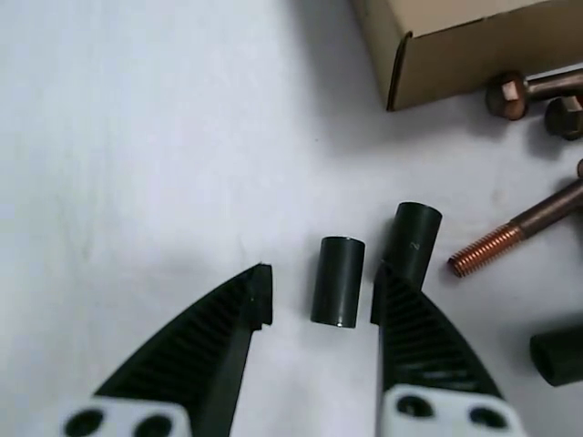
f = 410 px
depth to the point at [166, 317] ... 0.17 m
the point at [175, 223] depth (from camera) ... 0.18 m
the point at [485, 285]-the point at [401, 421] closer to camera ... the point at [401, 421]
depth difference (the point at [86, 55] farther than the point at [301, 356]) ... 0.05 m
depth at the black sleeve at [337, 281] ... 0.16 m
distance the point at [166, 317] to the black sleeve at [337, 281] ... 0.07 m
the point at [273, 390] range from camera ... 0.16 m
